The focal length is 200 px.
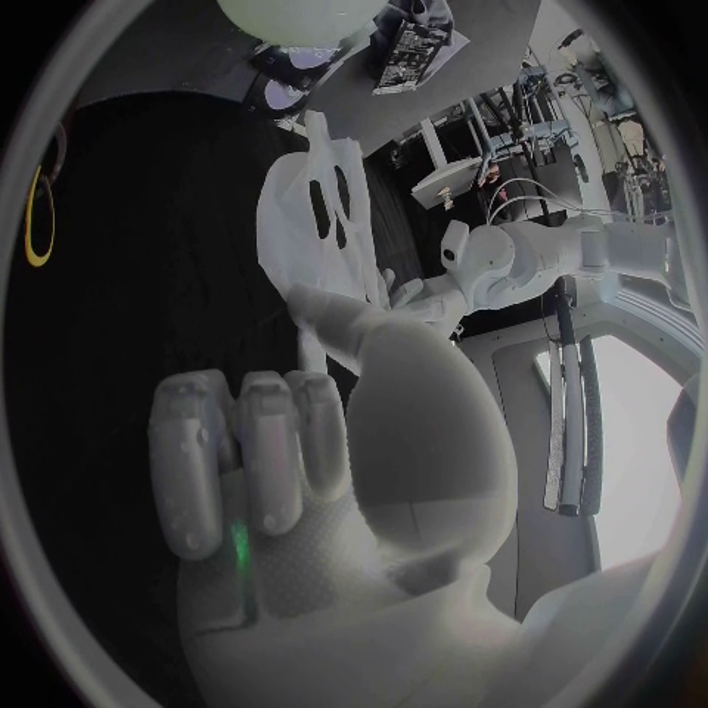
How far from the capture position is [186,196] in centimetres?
34.2

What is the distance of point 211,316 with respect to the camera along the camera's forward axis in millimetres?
414

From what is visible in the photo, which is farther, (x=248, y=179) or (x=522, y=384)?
(x=522, y=384)

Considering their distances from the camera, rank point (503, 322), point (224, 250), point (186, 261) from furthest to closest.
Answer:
point (503, 322)
point (224, 250)
point (186, 261)

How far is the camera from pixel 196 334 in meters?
0.38

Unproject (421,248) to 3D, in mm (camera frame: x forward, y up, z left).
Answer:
(2388, 1112, -964)

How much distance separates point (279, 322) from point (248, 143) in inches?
20.82

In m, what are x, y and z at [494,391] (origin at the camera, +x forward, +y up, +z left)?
(1.698, -0.313, -1.502)

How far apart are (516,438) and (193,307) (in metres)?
2.02

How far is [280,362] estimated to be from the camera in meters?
0.59

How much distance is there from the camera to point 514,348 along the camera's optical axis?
193.0 centimetres

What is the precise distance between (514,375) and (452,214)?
5.357 feet

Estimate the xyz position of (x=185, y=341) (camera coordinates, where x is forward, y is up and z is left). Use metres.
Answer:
(0.356, 0.022, 0.363)

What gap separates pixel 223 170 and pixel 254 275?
0.29 meters

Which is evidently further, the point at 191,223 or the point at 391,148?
the point at 391,148

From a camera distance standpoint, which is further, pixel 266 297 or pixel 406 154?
pixel 406 154

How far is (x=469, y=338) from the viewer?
265.2cm

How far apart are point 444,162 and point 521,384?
5.783 ft

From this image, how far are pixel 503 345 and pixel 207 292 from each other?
112.93 inches

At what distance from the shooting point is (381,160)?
5.984 ft

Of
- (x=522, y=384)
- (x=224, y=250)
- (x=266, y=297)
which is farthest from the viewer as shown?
(x=522, y=384)

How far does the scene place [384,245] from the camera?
1.48 metres

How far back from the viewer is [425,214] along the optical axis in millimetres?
2154
